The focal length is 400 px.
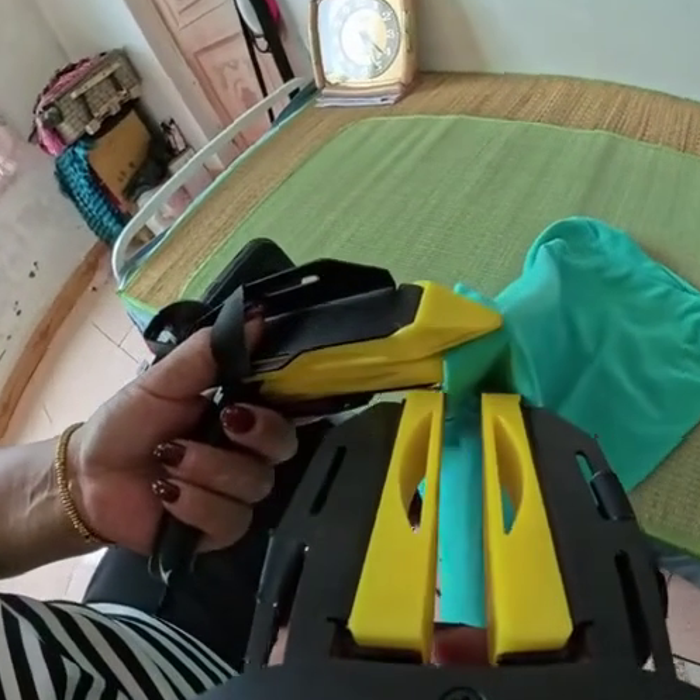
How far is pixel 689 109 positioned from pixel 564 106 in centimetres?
32.2

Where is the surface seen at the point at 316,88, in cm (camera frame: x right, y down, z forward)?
(-16.4, -89.6, 123.7)

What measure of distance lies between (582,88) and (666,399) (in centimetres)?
89.2

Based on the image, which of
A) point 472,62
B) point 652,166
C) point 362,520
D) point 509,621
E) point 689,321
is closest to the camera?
point 509,621

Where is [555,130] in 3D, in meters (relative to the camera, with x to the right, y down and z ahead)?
(0.407, -0.493, 0.710)

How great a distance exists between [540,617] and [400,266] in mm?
616

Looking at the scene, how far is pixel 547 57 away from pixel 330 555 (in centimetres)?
123.6

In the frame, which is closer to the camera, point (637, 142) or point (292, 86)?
point (637, 142)

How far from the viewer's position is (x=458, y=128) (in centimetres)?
83.1

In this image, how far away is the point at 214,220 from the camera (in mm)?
1007

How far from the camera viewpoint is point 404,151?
33.32 inches

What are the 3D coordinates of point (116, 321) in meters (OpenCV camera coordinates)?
(-1.388, -0.194, 2.192)

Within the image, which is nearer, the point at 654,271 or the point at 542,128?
the point at 654,271

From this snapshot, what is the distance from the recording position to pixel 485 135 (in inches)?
30.63

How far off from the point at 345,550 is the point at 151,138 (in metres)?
2.753

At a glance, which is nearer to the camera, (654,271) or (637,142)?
(654,271)

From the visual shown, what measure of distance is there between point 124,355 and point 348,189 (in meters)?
1.673

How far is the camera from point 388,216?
728 millimetres

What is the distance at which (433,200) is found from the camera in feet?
2.315

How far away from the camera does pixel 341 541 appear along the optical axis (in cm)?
7.2

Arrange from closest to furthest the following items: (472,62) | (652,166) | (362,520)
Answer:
(362,520) → (652,166) → (472,62)

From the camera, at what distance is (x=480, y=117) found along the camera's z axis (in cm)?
83.1

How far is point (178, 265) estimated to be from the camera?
95.1cm
